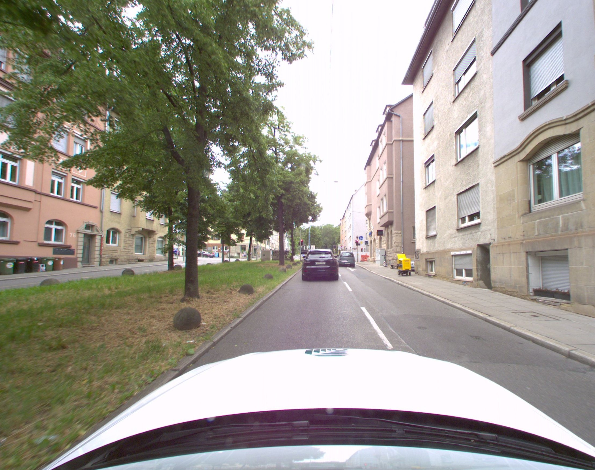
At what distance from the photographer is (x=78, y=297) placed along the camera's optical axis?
6.66 metres

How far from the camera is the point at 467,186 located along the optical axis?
36.9 ft

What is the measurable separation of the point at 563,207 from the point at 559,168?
4.73 ft

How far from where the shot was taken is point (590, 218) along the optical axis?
5.70 m

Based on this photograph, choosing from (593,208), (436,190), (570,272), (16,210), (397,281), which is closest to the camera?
(593,208)

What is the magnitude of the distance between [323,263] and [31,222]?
744 inches

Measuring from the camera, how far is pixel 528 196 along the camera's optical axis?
7.85 metres

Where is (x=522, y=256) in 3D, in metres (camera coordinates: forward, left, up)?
(7.66, -7.26, -0.69)

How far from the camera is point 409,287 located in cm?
1156

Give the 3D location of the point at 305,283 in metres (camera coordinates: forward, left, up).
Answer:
(12.27, -0.48, -2.29)

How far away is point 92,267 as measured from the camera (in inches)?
855

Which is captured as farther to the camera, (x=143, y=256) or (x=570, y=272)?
(x=143, y=256)

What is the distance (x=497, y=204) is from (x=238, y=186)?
950cm

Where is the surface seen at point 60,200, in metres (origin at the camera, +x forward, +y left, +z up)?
(20.30, 16.41, 2.27)

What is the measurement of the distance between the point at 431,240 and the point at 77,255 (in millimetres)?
25198

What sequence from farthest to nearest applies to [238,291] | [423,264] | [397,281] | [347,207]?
[347,207]
[423,264]
[397,281]
[238,291]

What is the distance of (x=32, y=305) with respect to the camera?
623 centimetres

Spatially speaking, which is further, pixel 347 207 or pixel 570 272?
pixel 347 207

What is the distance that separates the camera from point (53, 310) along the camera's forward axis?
5465 millimetres

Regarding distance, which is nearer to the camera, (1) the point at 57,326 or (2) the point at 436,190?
(1) the point at 57,326

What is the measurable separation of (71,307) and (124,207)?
2347 centimetres

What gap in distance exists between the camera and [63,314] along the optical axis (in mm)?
5258

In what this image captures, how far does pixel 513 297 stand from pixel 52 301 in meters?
12.7
